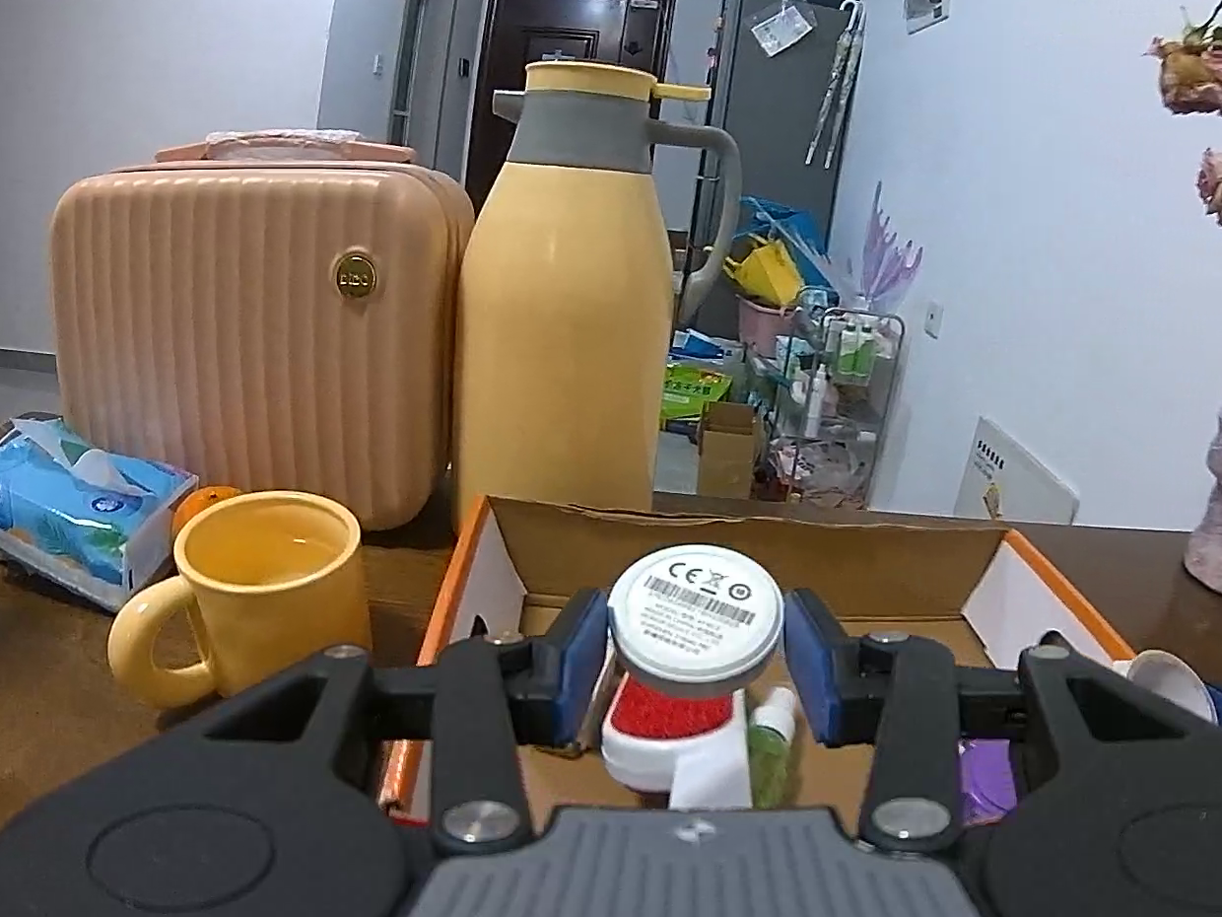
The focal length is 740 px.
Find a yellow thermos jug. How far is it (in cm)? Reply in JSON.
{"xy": [565, 301], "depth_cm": 41.4}
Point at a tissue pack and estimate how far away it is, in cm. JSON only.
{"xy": [72, 513], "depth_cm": 29.9}
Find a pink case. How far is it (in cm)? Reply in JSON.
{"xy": [249, 330], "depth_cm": 38.8}
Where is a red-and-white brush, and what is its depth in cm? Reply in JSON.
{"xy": [673, 730], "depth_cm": 25.3}
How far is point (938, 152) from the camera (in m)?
1.897
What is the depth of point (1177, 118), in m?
0.913
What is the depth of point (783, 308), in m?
2.501
